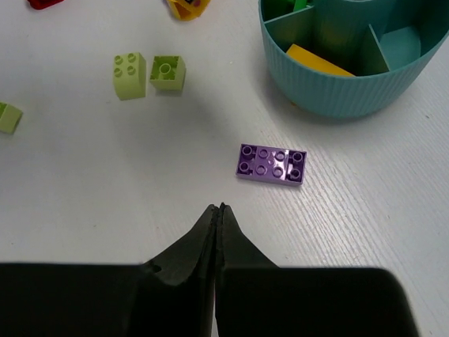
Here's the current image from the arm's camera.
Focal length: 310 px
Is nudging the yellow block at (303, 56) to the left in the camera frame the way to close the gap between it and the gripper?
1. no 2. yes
2.
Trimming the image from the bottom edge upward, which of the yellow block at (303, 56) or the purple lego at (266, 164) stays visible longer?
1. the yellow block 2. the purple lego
1.
